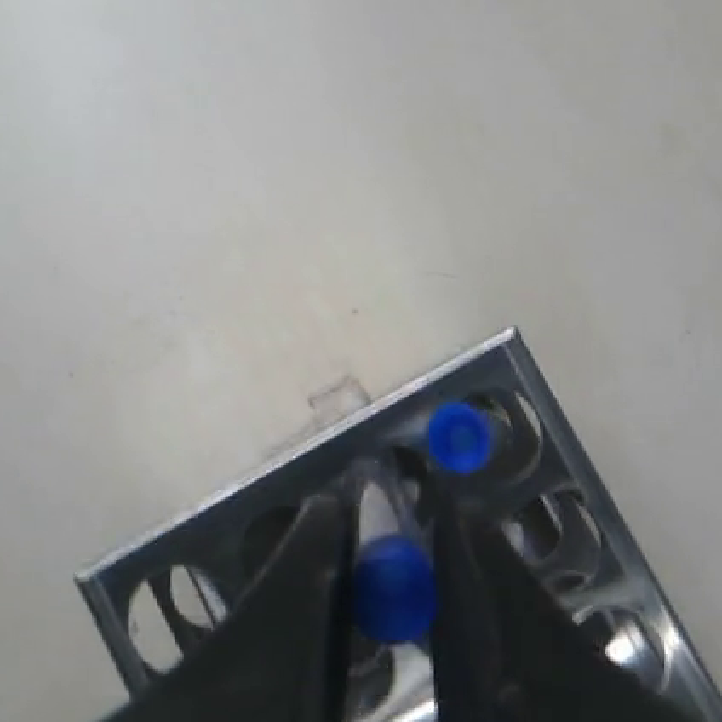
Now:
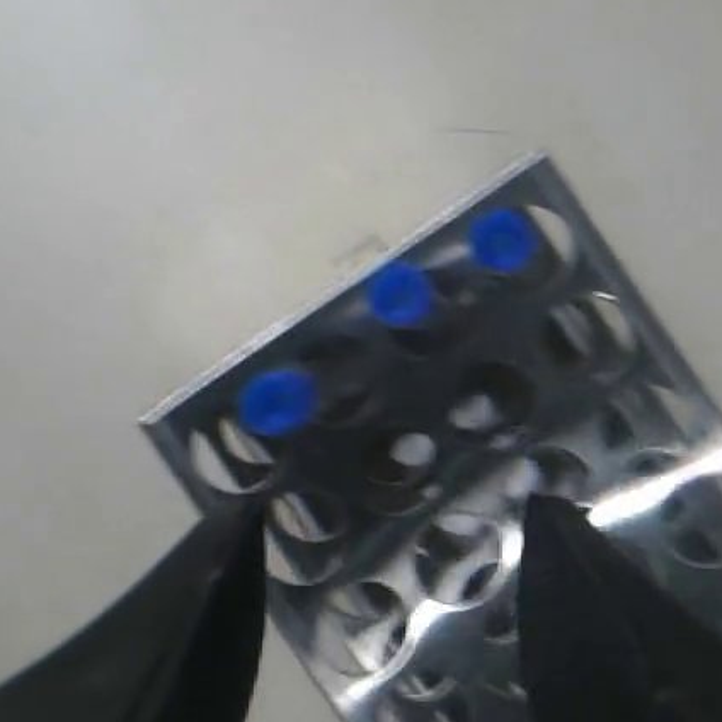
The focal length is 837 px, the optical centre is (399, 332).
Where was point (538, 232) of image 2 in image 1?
[507, 416]
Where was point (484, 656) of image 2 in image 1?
out of view
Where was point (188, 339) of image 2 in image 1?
[148, 464]
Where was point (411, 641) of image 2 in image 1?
out of view
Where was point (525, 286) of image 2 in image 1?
[488, 472]
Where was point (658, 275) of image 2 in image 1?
[635, 446]
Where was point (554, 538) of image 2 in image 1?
on the gripper
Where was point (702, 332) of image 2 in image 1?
[676, 511]
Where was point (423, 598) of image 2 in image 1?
out of view
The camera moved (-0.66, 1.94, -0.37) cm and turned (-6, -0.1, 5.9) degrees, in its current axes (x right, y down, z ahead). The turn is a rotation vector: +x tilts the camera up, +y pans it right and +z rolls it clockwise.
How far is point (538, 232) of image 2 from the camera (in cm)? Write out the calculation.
Same point in image 1: (507, 416)
Lens distortion: small
With the camera's turn undone = (507, 416) rotated by (6, 0.1, -5.9) degrees = (512, 317)
Shift in y = 317 - 232 = 85 px
Pixels from centre = 317 - 332 = -15 px
Depth = (focal length * move down - pixels from centre * move ahead) / shift = (837 * 1.94 - (-15) * (-0.37)) / 85 = (1623.78 - 5.55) / 85 = 1618.23 / 85 = 19.0 cm
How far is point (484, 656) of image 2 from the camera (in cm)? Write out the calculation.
Same point in image 1: out of view, so can't triangulate
Depth by eye: about 19.1 cm
